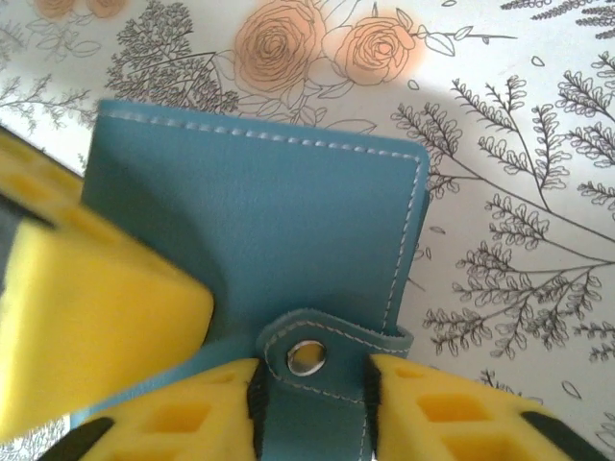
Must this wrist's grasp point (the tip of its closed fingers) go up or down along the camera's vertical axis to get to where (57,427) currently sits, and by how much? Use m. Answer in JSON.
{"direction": "down", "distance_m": 0.057}

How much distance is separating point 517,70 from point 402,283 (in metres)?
0.081

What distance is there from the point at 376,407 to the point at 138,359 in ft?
0.161

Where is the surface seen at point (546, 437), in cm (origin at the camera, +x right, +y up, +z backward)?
(3.5, -3.1, -5.6)

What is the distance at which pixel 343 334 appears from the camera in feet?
0.296

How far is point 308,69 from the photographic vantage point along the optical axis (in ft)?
0.473

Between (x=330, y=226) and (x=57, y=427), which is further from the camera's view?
(x=57, y=427)

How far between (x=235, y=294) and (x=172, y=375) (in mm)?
28

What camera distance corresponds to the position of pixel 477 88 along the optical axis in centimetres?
12.2

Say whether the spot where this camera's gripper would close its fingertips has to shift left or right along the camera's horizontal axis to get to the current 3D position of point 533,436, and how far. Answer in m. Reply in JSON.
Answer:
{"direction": "right", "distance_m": 0.033}

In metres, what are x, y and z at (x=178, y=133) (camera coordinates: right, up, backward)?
(-0.029, 0.021, -0.082)

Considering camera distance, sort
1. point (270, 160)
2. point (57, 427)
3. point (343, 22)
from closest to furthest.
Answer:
point (270, 160) < point (343, 22) < point (57, 427)

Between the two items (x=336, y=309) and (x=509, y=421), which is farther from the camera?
(x=336, y=309)

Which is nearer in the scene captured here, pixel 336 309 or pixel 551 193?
pixel 336 309

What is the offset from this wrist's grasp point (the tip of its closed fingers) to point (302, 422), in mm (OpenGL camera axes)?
(-3, -14, -3)

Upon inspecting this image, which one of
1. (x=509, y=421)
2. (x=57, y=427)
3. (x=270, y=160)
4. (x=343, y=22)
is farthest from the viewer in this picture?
(x=57, y=427)

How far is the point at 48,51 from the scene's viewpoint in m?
0.202

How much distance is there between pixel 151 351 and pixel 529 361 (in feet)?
0.340

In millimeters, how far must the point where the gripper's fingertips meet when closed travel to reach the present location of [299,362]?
5

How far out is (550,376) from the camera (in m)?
0.107

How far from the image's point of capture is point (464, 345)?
116 millimetres

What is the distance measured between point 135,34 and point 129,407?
0.583 ft

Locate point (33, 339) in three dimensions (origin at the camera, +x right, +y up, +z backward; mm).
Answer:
(-40, -16, -54)

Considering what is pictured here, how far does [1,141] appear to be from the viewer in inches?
3.22

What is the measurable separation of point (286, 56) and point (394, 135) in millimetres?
56

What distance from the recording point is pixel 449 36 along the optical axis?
0.414 feet

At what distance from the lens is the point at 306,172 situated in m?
0.085
